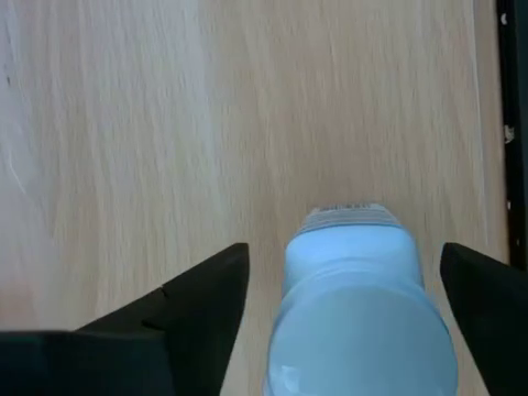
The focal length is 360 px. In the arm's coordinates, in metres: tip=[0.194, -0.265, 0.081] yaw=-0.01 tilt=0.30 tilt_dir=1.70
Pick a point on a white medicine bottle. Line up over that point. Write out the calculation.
White medicine bottle: at (352, 308)
Spot straight below the gripper: (344, 263)
Error right in the picture ≈ 0.000 m
Error up in the picture ≈ 0.000 m
Picture right, in the arm's axes = (cos(yaw), sin(yaw)) = (cos(-0.01), sin(-0.01)) = (1.000, -0.010)
Picture up, in the arm's axes = (-sin(yaw), cos(yaw)) = (0.010, 1.000)
Move = error right * picture right + error up * picture up = 0.000 * (1.000, -0.010) + 0.000 * (0.010, 1.000) = (0.000, 0.000) m
Goal = tip + move = (0.194, -0.265) + (0.000, 0.000) = (0.194, -0.265) m
Distance to move = sqrt(0.000^2 + 0.000^2) = 0.000 m
Lined up before the move (within 0.02 m)? 0.000 < 0.02, so yes
